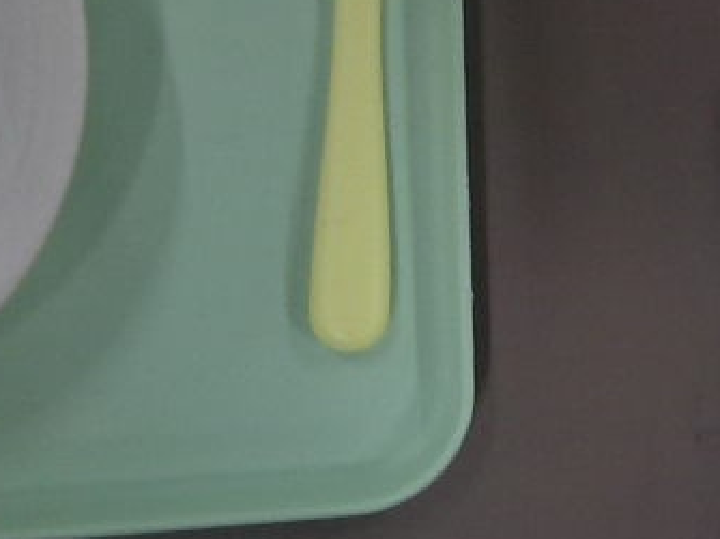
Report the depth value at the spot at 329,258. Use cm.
27.7 cm or so.
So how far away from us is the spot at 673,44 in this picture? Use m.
The spot at 673,44 sits about 0.272 m away.
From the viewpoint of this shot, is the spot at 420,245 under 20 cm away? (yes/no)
no
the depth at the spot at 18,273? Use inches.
Roughly 10.7 in.
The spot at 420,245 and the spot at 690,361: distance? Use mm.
My estimate is 89 mm.
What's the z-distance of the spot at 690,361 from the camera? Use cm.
The camera is 28.8 cm from the spot at 690,361.
